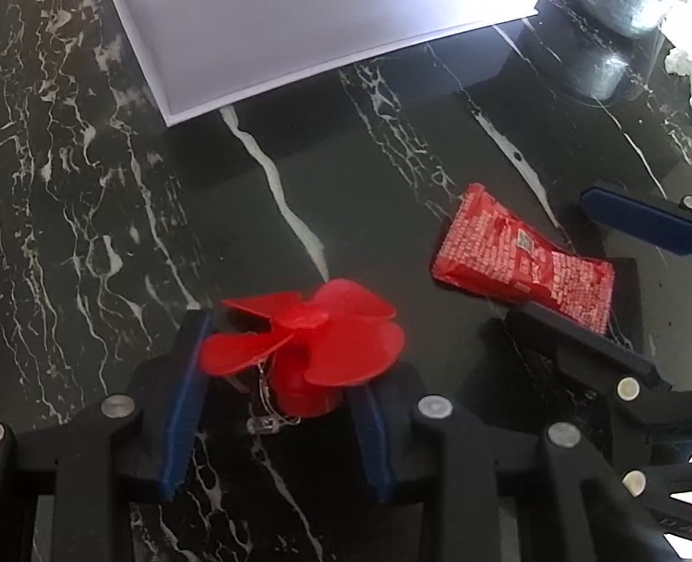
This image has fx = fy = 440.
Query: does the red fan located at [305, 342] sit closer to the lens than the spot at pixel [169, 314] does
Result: yes
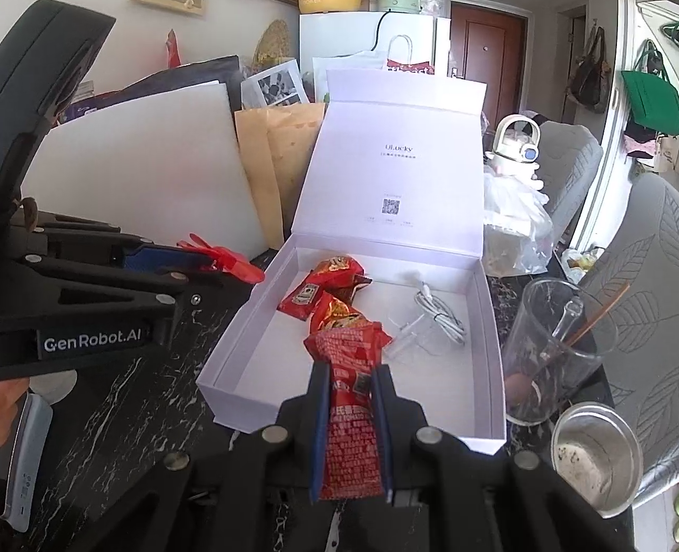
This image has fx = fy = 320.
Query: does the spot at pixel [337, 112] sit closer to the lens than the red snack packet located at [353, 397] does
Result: no
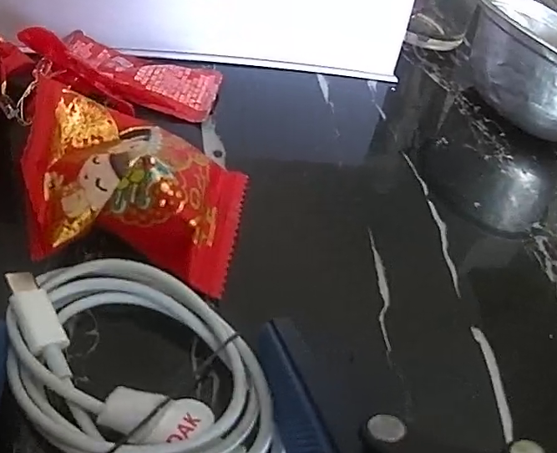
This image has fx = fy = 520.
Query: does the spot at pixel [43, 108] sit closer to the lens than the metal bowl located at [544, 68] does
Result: yes
